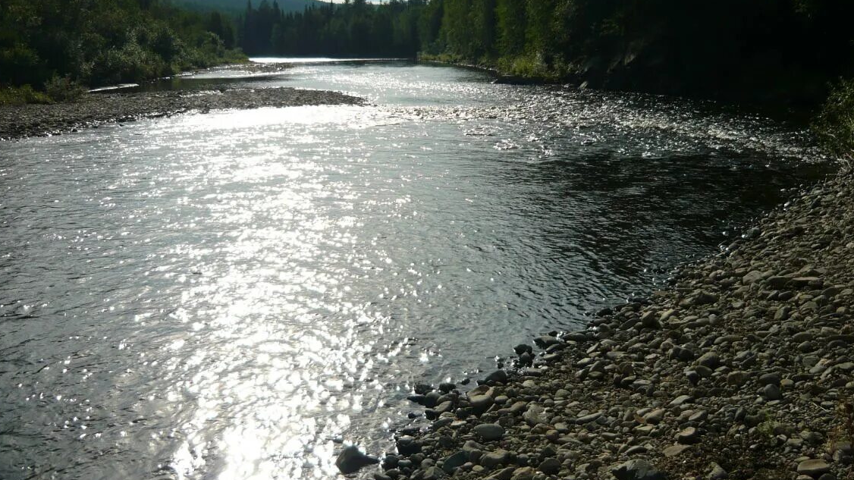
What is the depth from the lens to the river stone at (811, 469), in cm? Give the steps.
Opposite edges: (796, 468), (830, 468)
True size across the line of sight: about 31.9 cm
Size in pixels = 830 - 796 = 34 px
Focal length: about 700 px
Depth = focal length * true size / size in pixels = 700 * 31.9 / 34 = 656.8 cm
